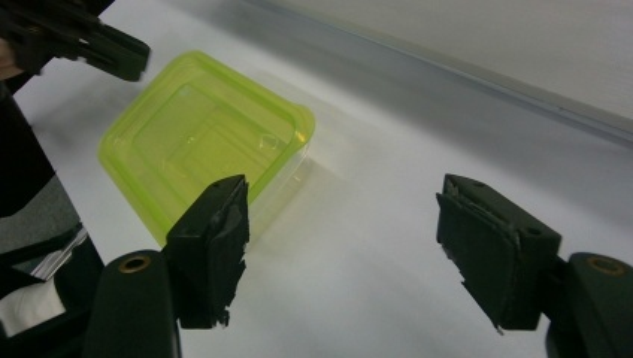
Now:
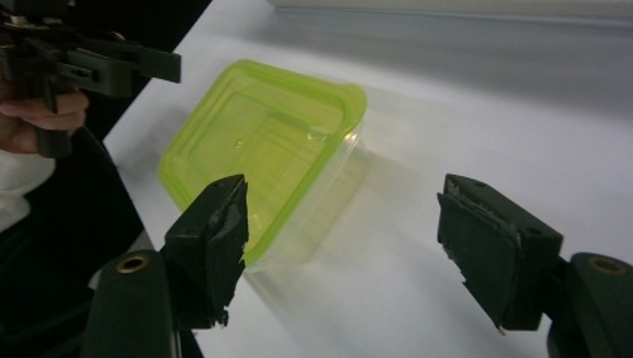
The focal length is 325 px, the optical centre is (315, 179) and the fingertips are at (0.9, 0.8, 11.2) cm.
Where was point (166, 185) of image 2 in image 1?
[106, 167]
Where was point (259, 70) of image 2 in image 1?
[212, 66]
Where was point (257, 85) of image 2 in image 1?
[208, 79]
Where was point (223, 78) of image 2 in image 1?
[173, 66]
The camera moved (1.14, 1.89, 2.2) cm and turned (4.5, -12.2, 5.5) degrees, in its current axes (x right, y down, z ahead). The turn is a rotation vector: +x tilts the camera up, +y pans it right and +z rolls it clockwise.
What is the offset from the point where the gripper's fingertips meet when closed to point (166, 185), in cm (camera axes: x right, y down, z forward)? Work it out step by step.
Match in image 1: (106, 167)
Lens distortion: small
With the camera's turn undone = (106, 167) rotated by (-4.5, 12.2, -5.5) degrees = (194, 207)
Shift in x = 194 - 166 = 28 px
Pixels from centre = 194 - 315 = -121 px
Depth = (focal length × move right - pixels from centre × move ahead) / shift = (325 × 1.14 - (-121) × 2.2) / 28 = (370.5 - (-266.2)) / 28 = 636.7 / 28 = 22.7 cm
Right of the camera = (x - centre x) × depth / focal length = (166 - 315) × 22.7 / 325 = -10.4 cm
Down from the camera = (y - centre y) × depth / focal length = (185 - 179) × 22.7 / 325 = 0.4 cm
From the fingertips = (right, down, depth) - fingertips = (-10.4, 0.4, 22.7) - (0.9, 0.8, 11.2) = (-11.3, -0.4, 11.5) cm
Would the fingertips close on that exact spot? no
